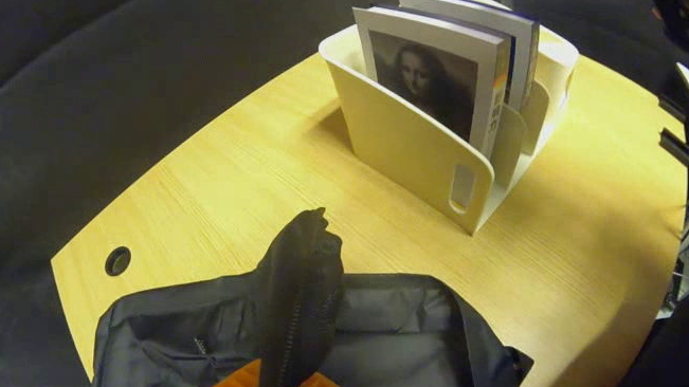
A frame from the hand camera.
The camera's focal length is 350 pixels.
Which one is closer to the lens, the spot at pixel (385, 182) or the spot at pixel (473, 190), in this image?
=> The spot at pixel (473, 190) is closest.
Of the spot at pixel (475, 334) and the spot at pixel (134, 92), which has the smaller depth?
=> I'd say the spot at pixel (475, 334).
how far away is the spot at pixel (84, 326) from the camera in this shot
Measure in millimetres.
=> About 369 millimetres.
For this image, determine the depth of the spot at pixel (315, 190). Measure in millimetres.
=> Roughly 470 millimetres from the viewpoint.
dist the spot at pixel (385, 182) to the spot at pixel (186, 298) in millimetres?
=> I'd say 310 millimetres.
